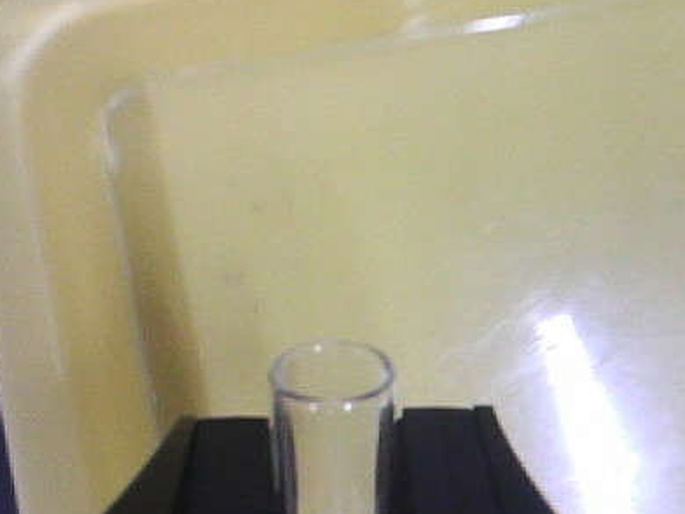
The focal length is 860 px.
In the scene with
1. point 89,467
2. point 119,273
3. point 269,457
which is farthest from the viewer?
point 119,273

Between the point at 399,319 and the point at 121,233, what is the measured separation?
70 mm

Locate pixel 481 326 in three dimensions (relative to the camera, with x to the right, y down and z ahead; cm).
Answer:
(3.5, 1.7, 21.5)

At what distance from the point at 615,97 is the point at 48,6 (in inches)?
5.40

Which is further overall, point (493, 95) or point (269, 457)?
point (493, 95)

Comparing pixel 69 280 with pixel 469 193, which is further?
pixel 469 193

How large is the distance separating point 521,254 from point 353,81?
60mm

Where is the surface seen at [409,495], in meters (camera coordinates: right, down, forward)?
(0.007, 0.026, 0.094)

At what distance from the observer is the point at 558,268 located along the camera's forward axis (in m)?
0.217

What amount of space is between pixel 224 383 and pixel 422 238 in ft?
0.198

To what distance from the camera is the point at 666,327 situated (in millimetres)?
218

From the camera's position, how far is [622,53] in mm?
221

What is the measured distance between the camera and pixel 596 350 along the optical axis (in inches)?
8.52

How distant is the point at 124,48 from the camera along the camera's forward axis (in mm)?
198

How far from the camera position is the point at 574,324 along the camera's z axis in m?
0.216

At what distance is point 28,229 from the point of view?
0.179 m

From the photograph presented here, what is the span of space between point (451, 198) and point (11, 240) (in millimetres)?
104

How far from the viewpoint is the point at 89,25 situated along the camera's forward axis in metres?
0.187

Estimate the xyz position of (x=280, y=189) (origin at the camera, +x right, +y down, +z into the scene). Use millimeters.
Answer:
(-15, -17, 214)

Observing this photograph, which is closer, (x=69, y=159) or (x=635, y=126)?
(x=69, y=159)

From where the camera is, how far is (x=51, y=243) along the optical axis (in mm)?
181

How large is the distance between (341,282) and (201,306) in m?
0.035

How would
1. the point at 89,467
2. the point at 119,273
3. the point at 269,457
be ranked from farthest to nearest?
the point at 119,273 > the point at 89,467 > the point at 269,457
